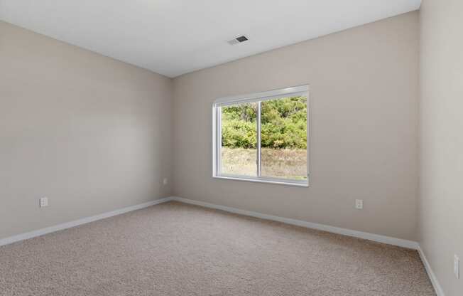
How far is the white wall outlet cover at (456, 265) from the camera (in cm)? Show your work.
Edges: (456, 255), (456, 278)
Real span ≈ 14.0 cm
Span in pixels = 278 - 255 = 23 px
Focal length ≈ 230 px
Depth = focal length * real span / span in pixels = 230 * 14.0 / 23 = 140.0 cm
